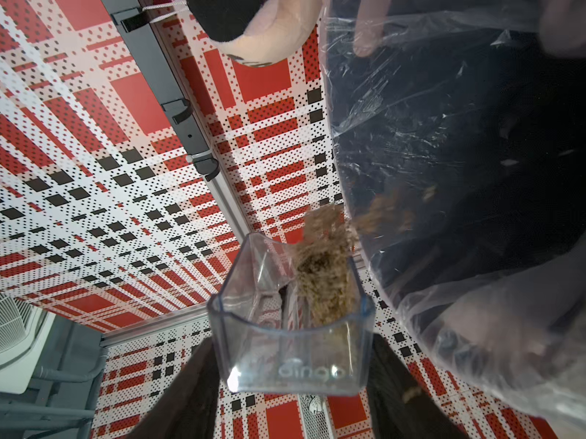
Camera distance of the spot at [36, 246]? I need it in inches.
Approximately 16.8 inches
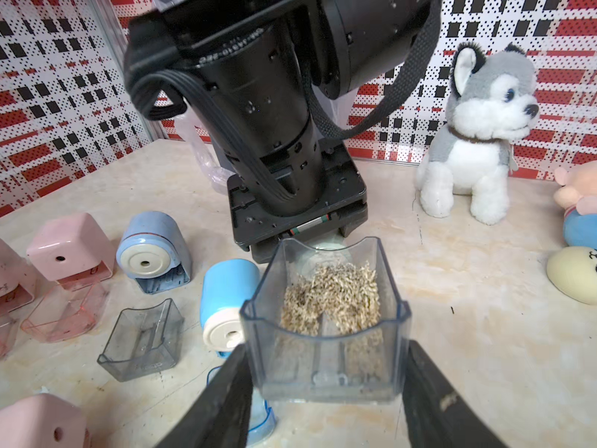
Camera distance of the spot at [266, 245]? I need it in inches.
Approximately 8.2 inches
